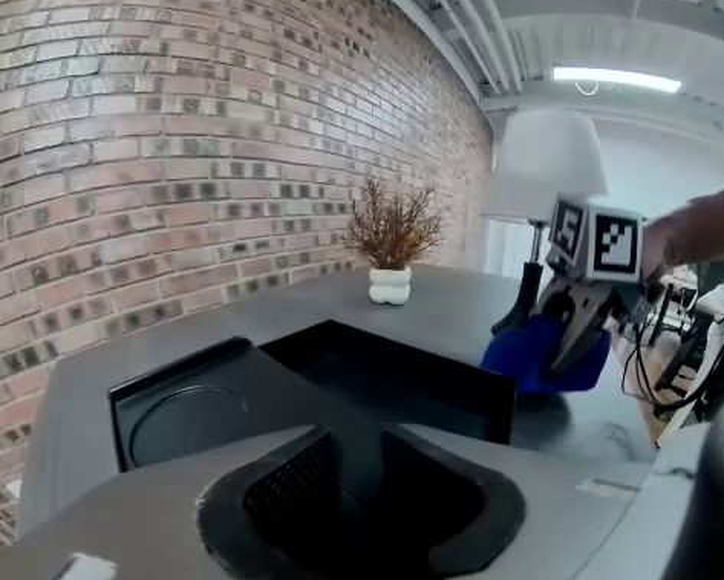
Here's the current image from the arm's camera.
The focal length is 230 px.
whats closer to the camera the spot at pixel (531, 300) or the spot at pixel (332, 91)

The spot at pixel (531, 300)

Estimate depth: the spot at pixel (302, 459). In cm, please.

7.6 cm

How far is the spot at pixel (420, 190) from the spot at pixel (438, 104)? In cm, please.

75.6 cm

